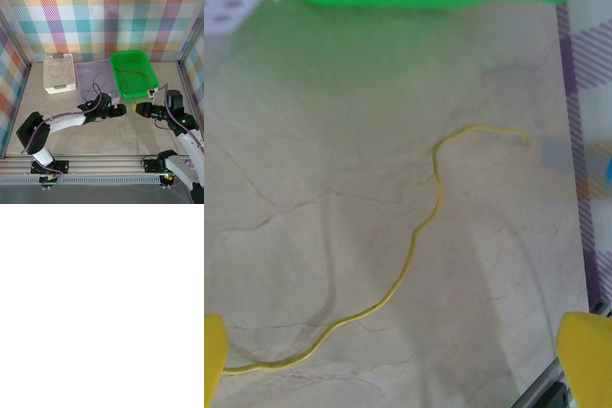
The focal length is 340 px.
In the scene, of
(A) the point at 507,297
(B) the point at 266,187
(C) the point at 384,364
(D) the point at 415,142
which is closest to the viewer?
(B) the point at 266,187

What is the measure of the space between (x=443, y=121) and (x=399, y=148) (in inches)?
2.35

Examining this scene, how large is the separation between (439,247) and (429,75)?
144mm

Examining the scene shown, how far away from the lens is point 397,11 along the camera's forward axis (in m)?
0.259

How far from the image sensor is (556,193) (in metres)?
0.447

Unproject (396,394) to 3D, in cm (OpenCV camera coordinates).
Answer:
(-0.9, 13.8, 24.2)

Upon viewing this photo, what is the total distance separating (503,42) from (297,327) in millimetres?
349

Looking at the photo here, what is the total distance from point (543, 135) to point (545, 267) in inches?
6.40

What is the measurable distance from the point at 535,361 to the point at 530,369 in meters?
0.015

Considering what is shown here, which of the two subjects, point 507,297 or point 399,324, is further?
point 507,297

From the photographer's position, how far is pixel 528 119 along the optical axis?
40.2 cm

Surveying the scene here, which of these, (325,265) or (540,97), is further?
(540,97)

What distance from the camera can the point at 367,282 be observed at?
22.9cm

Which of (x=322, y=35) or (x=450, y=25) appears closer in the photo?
(x=322, y=35)

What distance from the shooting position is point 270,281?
182 mm

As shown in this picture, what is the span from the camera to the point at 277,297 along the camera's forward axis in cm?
18.5

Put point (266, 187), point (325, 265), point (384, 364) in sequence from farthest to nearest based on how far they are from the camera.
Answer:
point (384, 364) → point (325, 265) → point (266, 187)

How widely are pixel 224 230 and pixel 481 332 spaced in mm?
246

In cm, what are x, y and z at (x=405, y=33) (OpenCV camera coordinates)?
(-0.3, -13.4, 26.4)

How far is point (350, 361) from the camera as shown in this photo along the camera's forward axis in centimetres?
21.6

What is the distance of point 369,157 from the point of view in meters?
0.235

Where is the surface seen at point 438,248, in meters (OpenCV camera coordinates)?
(0.025, 0.037, 0.281)

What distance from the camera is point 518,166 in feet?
1.243
